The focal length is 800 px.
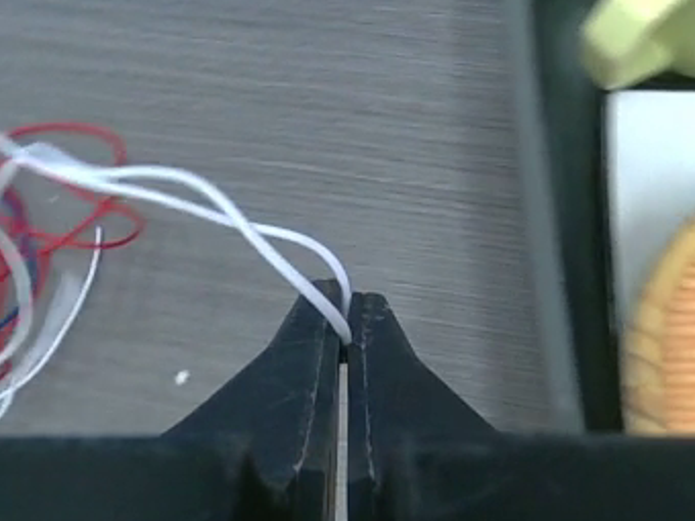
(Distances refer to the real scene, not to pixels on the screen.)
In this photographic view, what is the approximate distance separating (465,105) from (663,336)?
0.14 metres

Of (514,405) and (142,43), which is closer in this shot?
(514,405)

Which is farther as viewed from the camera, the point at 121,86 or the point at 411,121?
the point at 121,86

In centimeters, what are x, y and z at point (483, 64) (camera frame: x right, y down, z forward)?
(5.6, -8.1, 32.7)

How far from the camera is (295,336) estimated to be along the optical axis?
0.384 feet

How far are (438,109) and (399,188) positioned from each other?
3.8 cm

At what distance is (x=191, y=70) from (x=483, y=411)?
0.614ft

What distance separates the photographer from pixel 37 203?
0.34 meters

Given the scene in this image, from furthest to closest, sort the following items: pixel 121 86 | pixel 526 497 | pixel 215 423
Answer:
1. pixel 121 86
2. pixel 215 423
3. pixel 526 497

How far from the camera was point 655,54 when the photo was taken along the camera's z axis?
272 millimetres

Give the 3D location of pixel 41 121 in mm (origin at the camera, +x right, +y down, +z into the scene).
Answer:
(-133, -61, 347)

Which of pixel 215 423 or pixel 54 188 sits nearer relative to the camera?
pixel 215 423

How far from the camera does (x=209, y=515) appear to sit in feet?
0.12

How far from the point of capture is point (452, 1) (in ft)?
1.10

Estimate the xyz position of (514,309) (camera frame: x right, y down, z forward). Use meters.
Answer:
(0.063, 0.018, 0.302)

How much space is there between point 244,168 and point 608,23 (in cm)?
16.1

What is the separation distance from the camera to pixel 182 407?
310 millimetres

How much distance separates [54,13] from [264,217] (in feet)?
0.47

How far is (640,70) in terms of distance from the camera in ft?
0.88

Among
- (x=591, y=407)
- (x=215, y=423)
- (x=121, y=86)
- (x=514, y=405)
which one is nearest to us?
(x=215, y=423)

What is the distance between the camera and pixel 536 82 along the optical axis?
256 mm

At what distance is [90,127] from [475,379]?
193 millimetres

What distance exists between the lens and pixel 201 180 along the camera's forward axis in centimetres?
32.9
